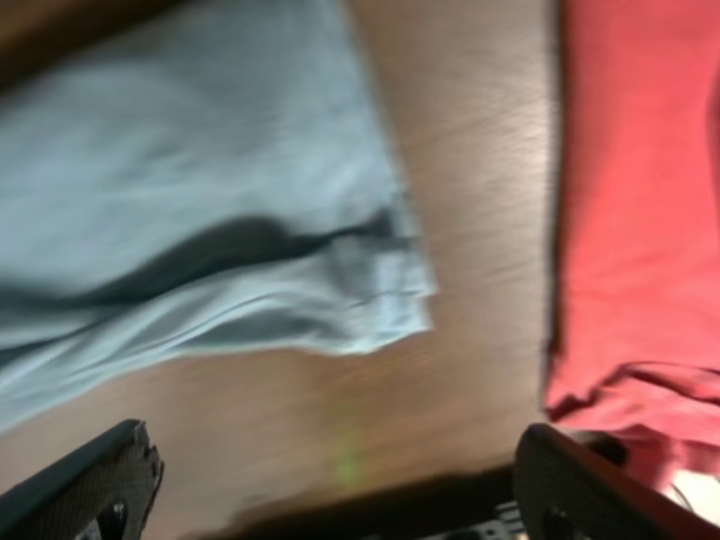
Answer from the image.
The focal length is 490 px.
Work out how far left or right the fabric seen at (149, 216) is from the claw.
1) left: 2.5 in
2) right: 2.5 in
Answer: 1)
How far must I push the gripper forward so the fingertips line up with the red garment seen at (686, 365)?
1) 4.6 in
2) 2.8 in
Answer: 1)
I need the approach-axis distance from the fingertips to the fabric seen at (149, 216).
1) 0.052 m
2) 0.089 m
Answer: 2)
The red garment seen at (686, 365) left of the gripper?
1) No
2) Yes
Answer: 1)
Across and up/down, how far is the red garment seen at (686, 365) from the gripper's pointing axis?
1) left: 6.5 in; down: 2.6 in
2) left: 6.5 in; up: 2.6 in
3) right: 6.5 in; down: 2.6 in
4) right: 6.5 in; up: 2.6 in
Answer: 3)
